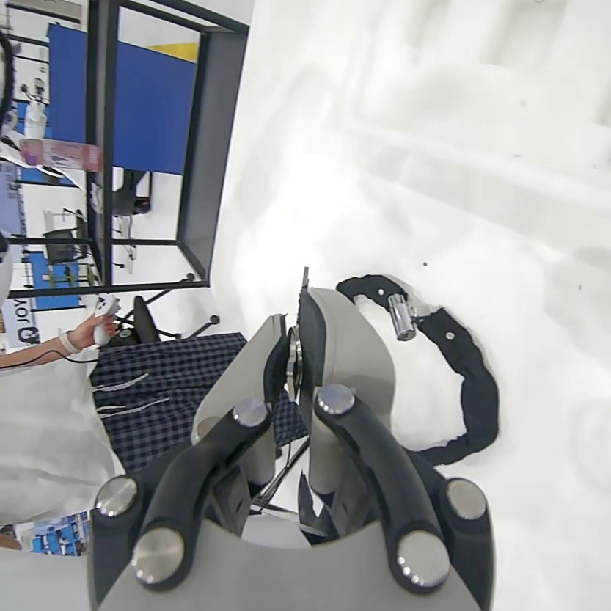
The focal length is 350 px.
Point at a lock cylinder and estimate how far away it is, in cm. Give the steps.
Pixel: (400, 317)
Endpoints: (395, 293), (407, 340)
Span in pixels = √((407 - 395)² + (340 - 293)²) = 49 px
Physical span ≈ 5.1 cm
Depth = focal length · physical span / span in pixels = 350 · 5.1 / 49 = 36.4 cm
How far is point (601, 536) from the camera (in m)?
0.25
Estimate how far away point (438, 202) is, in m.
0.34
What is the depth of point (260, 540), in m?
0.50
